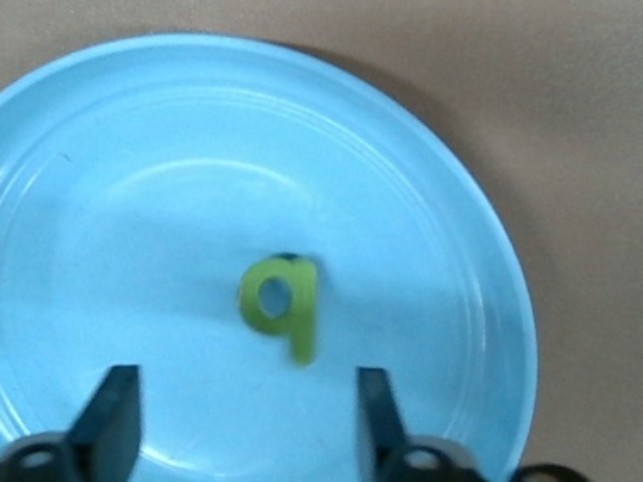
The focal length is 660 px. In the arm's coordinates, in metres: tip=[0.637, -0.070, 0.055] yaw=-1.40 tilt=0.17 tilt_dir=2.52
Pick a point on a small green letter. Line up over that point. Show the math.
Small green letter: pixel (290, 319)
Going straight down, the gripper lands at: (273, 337)
Gap right in the picture ≈ 0.005 m
Gap up in the picture ≈ 0.007 m
Picture right, in the arm's axes = (cos(yaw), sin(yaw)) = (cos(-1.40), sin(-1.40)) = (0.170, -0.985)
Picture up, in the arm's axes = (-sin(yaw), cos(yaw)) = (0.985, 0.170)
Move = gap right * picture right + gap up * picture up = 0.005 * (0.170, -0.985) + 0.007 * (0.985, 0.170) = (0.008, -0.004) m
New position = tip + move = (0.637, -0.070) + (0.008, -0.004) = (0.645, -0.074) m
Distance to move = sqrt(0.008^2 + (-0.004)^2) = 0.009 m
Lined up to begin with (within 0.02 m)? 0.009 < 0.02, so yes
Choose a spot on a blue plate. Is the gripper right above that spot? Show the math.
Blue plate: pixel (90, 223)
Going straight down, the gripper lands at: (273, 337)
Gap right in the picture ≈ -0.060 m
Gap up in the picture ≈ 0.037 m
Picture right, in the arm's axes = (cos(yaw), sin(yaw)) = (cos(-1.40), sin(-1.40)) = (0.170, -0.985)
Picture up, in the arm's axes = (-sin(yaw), cos(yaw)) = (0.985, 0.170)
Move = gap right * picture right + gap up * picture up = -0.060 * (0.170, -0.985) + 0.037 * (0.985, 0.170) = (0.026, 0.065) m
New position = tip + move = (0.637, -0.070) + (0.026, 0.065) = (0.663, -0.005) m
Distance to move = sqrt(0.026^2 + 0.065^2) = 0.070 m
Lined up (within 0.02 m)? 0.070 >= 0.02, so no
